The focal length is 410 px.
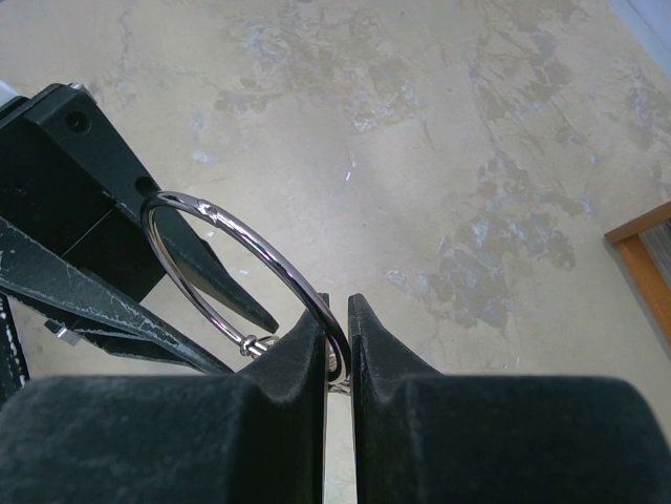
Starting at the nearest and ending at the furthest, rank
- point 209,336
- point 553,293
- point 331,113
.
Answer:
point 553,293, point 209,336, point 331,113

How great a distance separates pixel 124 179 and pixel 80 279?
4.4 centimetres

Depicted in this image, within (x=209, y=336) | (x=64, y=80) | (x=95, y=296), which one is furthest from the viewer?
(x=64, y=80)

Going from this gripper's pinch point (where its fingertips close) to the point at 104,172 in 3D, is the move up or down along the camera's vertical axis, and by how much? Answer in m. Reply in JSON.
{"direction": "up", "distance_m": 0.050}

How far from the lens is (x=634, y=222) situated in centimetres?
31.9

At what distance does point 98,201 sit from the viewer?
0.591 ft

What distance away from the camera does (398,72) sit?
433mm

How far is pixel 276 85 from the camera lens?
0.446 m

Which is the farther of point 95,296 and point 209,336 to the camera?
point 209,336

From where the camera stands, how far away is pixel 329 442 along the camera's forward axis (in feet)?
1.207

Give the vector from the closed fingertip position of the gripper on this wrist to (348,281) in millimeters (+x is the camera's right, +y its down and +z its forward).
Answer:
(7, 7, 245)

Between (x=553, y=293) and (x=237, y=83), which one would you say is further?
(x=237, y=83)

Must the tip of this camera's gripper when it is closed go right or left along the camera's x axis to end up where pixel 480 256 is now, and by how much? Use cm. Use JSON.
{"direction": "right", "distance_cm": 13.1}

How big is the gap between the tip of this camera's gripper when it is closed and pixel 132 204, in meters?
0.096

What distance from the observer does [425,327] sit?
14.90 inches

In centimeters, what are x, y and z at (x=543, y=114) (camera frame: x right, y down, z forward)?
(20.0, -14.2, 40.7)

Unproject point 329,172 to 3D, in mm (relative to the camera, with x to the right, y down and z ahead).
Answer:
(-13, -86, 419)

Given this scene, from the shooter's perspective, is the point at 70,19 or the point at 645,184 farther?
the point at 70,19

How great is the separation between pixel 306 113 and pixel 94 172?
303 millimetres

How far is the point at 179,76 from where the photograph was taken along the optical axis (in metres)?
0.461

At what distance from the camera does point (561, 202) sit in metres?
0.388

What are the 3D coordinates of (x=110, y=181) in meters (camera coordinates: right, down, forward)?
(-0.094, -0.031, 0.165)

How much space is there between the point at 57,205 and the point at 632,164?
45.7 centimetres

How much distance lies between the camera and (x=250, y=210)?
420 mm

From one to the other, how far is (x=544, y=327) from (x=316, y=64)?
35.2 cm

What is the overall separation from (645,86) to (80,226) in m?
0.495

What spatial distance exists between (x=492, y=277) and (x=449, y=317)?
55mm
